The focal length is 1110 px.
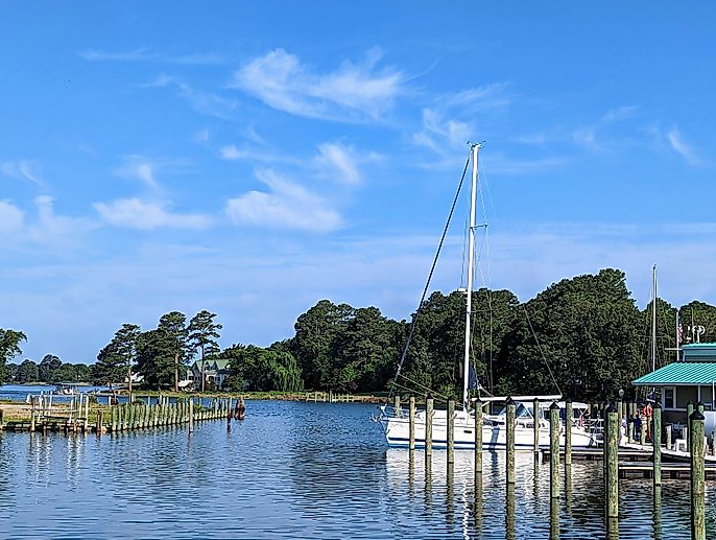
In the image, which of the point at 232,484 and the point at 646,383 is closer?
the point at 232,484

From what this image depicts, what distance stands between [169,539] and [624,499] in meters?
16.1

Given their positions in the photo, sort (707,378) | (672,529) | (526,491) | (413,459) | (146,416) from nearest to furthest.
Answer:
(672,529) < (526,491) < (413,459) < (707,378) < (146,416)

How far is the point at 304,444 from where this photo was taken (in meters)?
68.5

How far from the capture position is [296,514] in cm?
3256

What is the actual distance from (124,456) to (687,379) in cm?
3108

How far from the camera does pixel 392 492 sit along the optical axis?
3884cm

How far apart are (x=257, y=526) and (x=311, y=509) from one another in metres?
4.31

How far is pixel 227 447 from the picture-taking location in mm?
63353

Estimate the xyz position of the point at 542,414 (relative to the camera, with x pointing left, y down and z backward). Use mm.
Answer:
(-9156, 7164, -55203)

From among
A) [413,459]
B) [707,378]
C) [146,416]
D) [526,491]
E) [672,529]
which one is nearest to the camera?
[672,529]

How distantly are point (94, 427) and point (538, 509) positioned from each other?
4168 centimetres

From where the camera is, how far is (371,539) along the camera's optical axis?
1110 inches

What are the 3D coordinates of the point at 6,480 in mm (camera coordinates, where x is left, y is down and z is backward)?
(12702, 7627, -39884)

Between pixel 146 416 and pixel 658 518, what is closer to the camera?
pixel 658 518

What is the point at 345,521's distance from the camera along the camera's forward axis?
103 feet

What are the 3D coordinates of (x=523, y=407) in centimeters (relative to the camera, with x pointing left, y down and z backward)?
(-879, 733, -5904)

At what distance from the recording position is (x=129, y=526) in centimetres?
2942

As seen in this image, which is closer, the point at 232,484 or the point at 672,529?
the point at 672,529

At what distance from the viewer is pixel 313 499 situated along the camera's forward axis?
120 ft

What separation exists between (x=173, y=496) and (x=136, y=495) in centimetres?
131

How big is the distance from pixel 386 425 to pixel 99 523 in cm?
2938

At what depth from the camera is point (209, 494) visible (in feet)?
124
